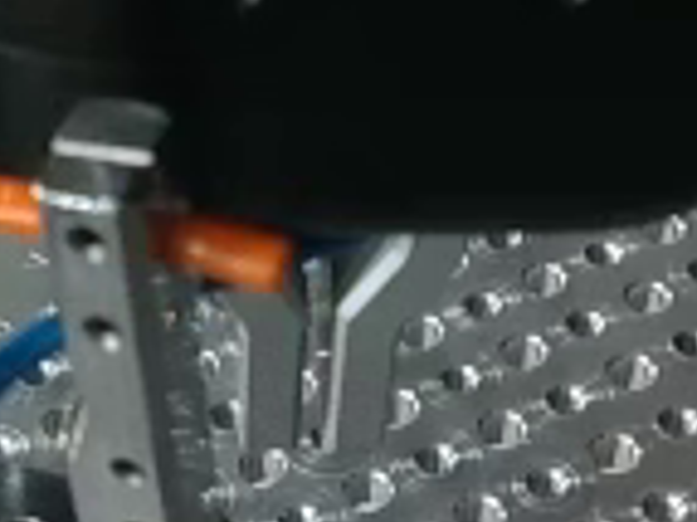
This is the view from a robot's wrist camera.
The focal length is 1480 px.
In camera coordinates, the point at 285,514 has a depth of 10.7 inches.
From the camera's viewpoint, the closer of the point at 80,265 and the point at 694,485 is the point at 80,265.
The distance from the point at 694,485 to the point at 114,119 is 8.5 inches.
Looking through the camera, the point at 124,124 is about 3.0 inches away.
The distance between the lens and the point at 158,495 is 3.5 inches.
The distance from the camera to the point at 114,119 is 3.0 inches.
In this image, the depth of the point at 75,182 is roughly 2.9 inches.
The point at 124,124 lies at a distance from the point at 285,514 of about 8.0 inches.
